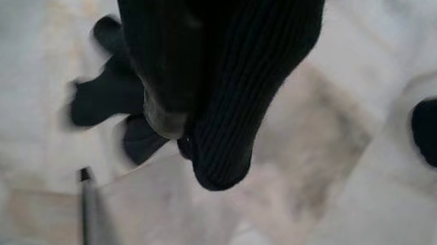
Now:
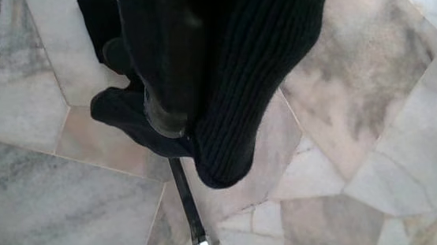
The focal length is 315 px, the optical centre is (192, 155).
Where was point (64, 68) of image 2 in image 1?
[3, 155]
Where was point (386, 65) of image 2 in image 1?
[321, 149]
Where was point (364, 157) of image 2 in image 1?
[308, 237]
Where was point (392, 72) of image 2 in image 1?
[328, 155]
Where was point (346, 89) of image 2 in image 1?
[282, 172]
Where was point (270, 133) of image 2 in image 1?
[206, 215]
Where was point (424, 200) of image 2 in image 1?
out of view
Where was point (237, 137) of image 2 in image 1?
on the gripper
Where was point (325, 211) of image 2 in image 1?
out of view
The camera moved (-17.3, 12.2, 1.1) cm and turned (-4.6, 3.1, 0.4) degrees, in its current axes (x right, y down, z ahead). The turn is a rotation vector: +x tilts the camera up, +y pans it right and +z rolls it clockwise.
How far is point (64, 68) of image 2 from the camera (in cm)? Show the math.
In image 1: (3, 155)
Lens distortion: small
Corrected for the turn = (3, 155) rotated by (4.6, -3.1, -0.4) degrees = (-22, 131)
Shift in x = -22 - 64 = -86 px
Pixels from centre = -22 - 192 = -214 px
Depth = (focal length * move right - pixels from centre * move ahead) / shift = (315 * (-17.3) - (-214) * 1.1) / (-86) = (-5449.5 - (-235.4)) / (-86) = -5214.1 / (-86) = 60.6 cm
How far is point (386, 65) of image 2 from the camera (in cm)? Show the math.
In image 1: (321, 149)
Lens distortion: small
Corrected for the turn = (321, 149) rotated by (4.6, -3.1, -0.4) degrees = (302, 123)
Shift in x = 302 - 386 = -84 px
Pixels from centre = 302 - 192 = 110 px
Depth = (focal length * move right - pixels from centre * move ahead) / shift = (315 * (-17.3) - 110 * 1.1) / (-84) = (-5449.5 - 121) / (-84) = -5570.5 / (-84) = 66.3 cm
